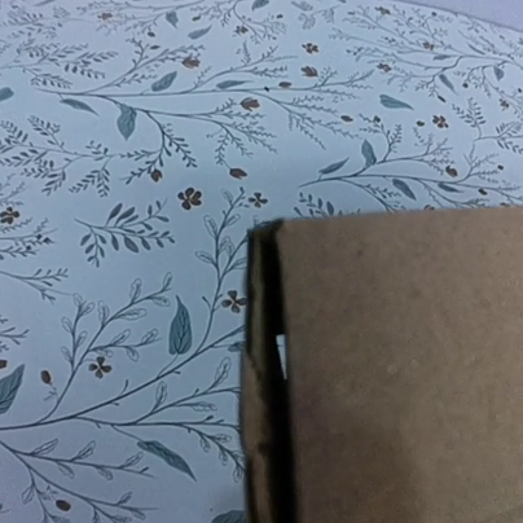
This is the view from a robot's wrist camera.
<question>If the hand sits mid-frame, which side of it, right or left, has more room to spare because of the floral cloth at (93,137)?
[1] right
[2] left</question>
<answer>1</answer>
<question>From which side should air be blown at the floral cloth at (93,137) to move it toward the photo's middle, right or left?
[1] right
[2] left</question>
<answer>2</answer>
